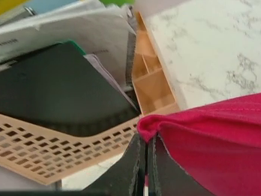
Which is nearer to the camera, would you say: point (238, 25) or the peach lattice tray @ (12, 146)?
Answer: peach lattice tray @ (12, 146)
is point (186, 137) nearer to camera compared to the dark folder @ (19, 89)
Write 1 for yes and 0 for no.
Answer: 1
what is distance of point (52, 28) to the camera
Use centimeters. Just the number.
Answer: 33.9
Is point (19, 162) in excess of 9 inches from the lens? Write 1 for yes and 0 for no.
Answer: 1
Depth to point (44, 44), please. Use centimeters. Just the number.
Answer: 35.9
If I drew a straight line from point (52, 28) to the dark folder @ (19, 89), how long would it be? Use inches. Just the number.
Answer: 3.6
